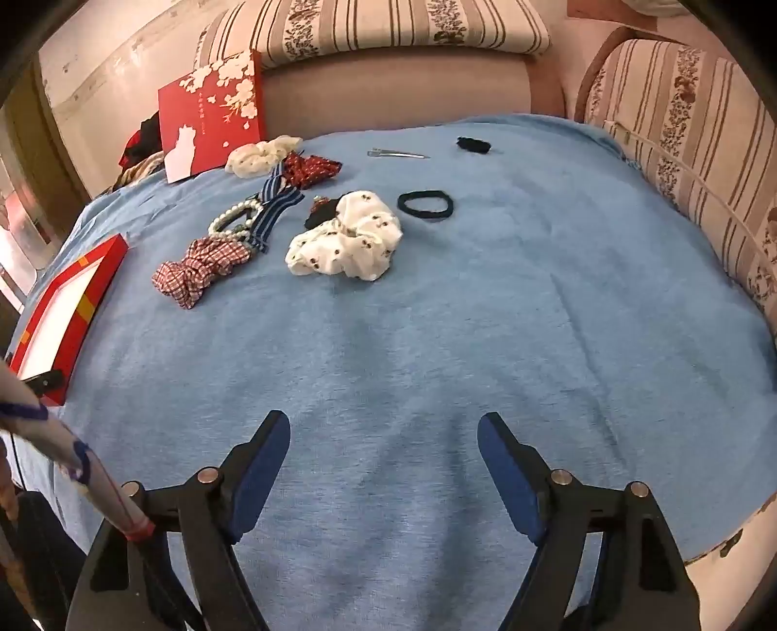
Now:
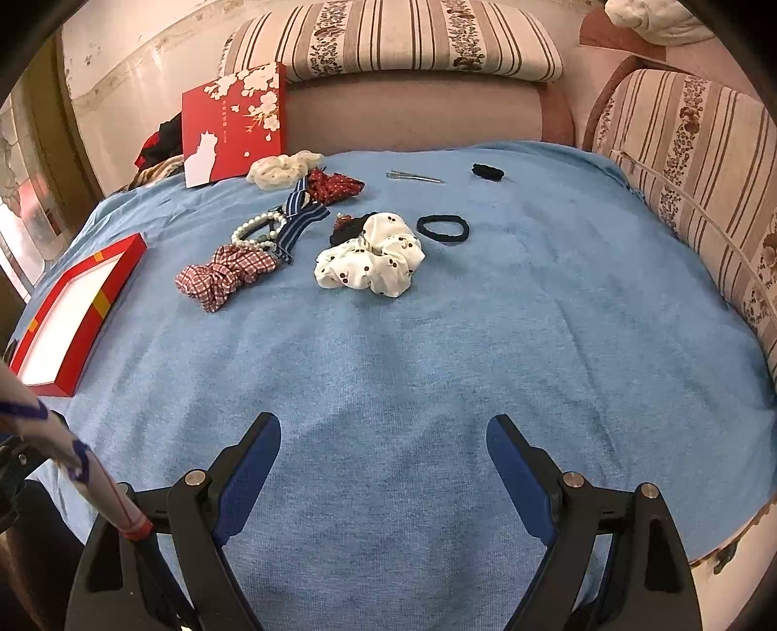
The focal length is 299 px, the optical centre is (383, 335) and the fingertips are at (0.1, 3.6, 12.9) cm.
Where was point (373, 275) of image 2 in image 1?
[344, 258]
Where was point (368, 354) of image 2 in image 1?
[342, 344]
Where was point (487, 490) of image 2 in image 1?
[474, 493]
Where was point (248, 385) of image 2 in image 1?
[221, 383]
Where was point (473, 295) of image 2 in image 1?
[457, 274]
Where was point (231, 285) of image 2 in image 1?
[204, 279]
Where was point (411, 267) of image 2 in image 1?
[388, 247]
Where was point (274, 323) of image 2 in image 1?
[247, 315]
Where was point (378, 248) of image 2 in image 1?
[352, 229]
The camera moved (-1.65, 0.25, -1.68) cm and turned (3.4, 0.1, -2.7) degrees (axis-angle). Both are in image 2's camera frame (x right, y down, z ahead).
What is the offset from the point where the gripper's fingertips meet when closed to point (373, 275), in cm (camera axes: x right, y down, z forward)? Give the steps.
Match in image 1: (344, 258)
Lens distortion: small
Corrected for the turn = (344, 258) rotated by (-3.4, -0.1, 2.7) degrees = (347, 275)
Disparity in x = 347 − 373 = -26 px
Pixels from centre = 347 − 383 = -36 px
Depth = (focal length × move right − pixels from centre × move ahead) ÷ disparity = (299 × (-1.65) − (-36) × (-1.68)) ÷ (-26) = (-493.35 − 60.48) ÷ (-26) = -553.83 ÷ (-26) = 21.3 cm
Right of the camera = (x − centre x) × depth ÷ focal length = (373 − 383) × 21.3 ÷ 299 = -0.7 cm
Down from the camera = (y − centre y) × depth ÷ focal length = (275 − 335) × 21.3 ÷ 299 = -4.3 cm
From the fingertips = (right, down, depth) − fingertips = (-0.7, -4.3, 21.3) − (0.1, 3.6, 12.9) = (-0.8, -7.9, 8.4) cm
Between the fingers? no
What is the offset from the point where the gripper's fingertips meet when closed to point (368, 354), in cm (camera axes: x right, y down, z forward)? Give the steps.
Match in image 1: (342, 344)
Lens distortion: small
Corrected for the turn = (342, 344) rotated by (-3.4, -0.1, 2.7) degrees = (341, 360)
Disparity in x = 341 − 368 = -27 px
Pixels from centre = 341 − 383 = -42 px
Depth = (focal length × move right − pixels from centre × move ahead) ÷ disparity = (299 × (-1.65) − (-42) × (-1.68)) ÷ (-27) = (-493.35 − 70.56) ÷ (-27) = -563.91 ÷ (-27) = 20.9 cm
Right of the camera = (x − centre x) × depth ÷ focal length = (368 − 383) × 20.9 ÷ 299 = -1.0 cm
Down from the camera = (y − centre y) × depth ÷ focal length = (354 − 335) × 20.9 ÷ 299 = 1.3 cm
From the fingertips = (right, down, depth) − fingertips = (-1.0, 1.3, 20.9) − (0.1, 3.6, 12.9) = (-1.1, -2.3, 8.0) cm
Between the fingers? no
